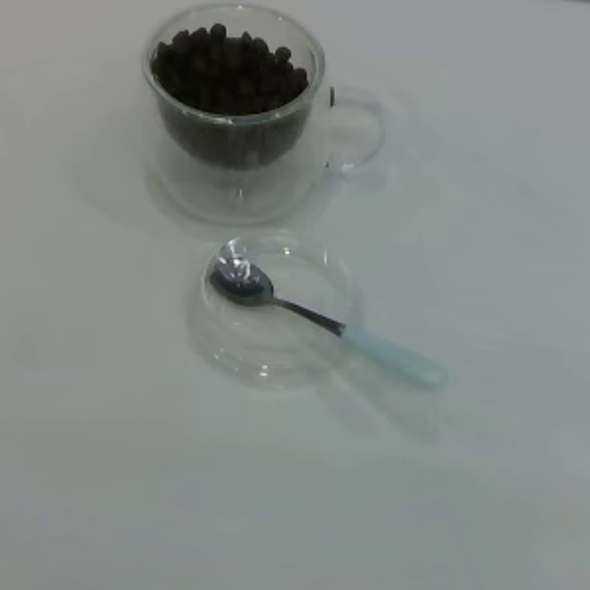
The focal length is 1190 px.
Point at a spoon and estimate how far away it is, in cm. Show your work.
Location: (236, 278)
Endpoints: (215, 267), (434, 387)
Size in pixels = √((434 − 215)² + (387 − 267)²) = 250 px
True size ≈ 12.5 cm
Depth = focal length × true size ÷ size in pixels = 1190 × 12.5 ÷ 250 = 59.5 cm
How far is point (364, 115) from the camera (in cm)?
66.6
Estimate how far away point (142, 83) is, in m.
0.666
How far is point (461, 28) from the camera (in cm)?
70.9
